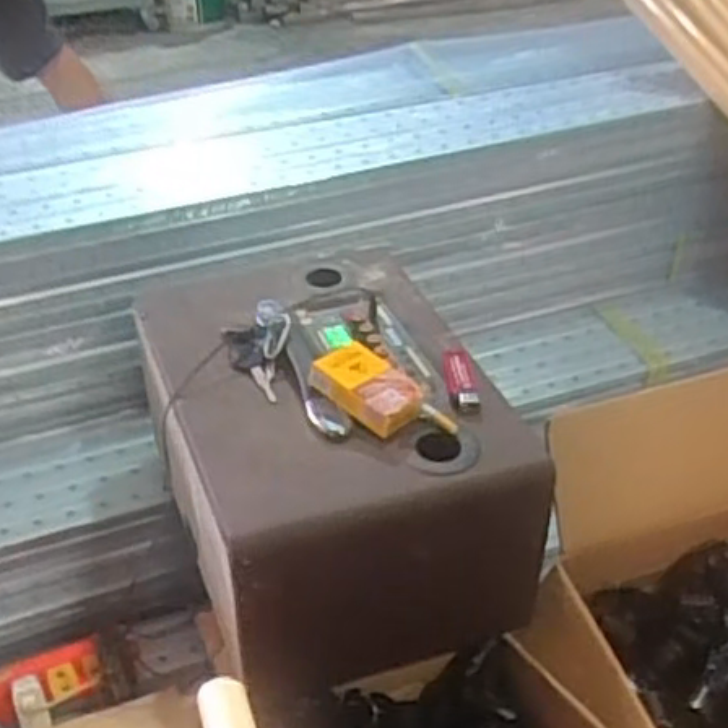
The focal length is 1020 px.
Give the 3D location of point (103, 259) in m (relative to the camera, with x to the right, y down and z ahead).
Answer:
(-0.288, -0.114, 1.134)

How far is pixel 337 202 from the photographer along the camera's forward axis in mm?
1248

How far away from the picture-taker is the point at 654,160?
144.4 centimetres

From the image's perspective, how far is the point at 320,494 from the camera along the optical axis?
2.572ft

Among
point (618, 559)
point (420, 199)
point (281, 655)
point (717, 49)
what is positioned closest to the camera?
point (281, 655)

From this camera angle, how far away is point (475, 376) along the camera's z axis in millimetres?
906

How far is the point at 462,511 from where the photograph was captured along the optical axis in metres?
0.832

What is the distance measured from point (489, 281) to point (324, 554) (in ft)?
2.191

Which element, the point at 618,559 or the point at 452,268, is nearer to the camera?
the point at 618,559

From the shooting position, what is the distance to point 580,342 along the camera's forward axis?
4.539ft

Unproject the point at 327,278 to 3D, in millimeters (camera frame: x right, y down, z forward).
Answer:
(-38, -86, 1061)

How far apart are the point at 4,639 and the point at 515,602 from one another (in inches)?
22.91

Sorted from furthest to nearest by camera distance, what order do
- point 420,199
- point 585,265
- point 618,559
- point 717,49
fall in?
point 717,49, point 585,265, point 420,199, point 618,559

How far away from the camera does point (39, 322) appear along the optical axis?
44.56 inches

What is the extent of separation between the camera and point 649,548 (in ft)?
3.355

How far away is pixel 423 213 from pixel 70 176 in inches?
16.83

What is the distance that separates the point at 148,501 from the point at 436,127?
0.619 metres

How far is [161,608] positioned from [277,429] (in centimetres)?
42.6

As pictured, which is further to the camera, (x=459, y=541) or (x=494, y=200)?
(x=494, y=200)

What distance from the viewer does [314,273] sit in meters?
1.058

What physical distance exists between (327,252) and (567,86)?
1.502 ft

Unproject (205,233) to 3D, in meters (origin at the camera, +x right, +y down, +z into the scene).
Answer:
(-0.182, -0.148, 1.184)

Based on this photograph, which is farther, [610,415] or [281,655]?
[610,415]
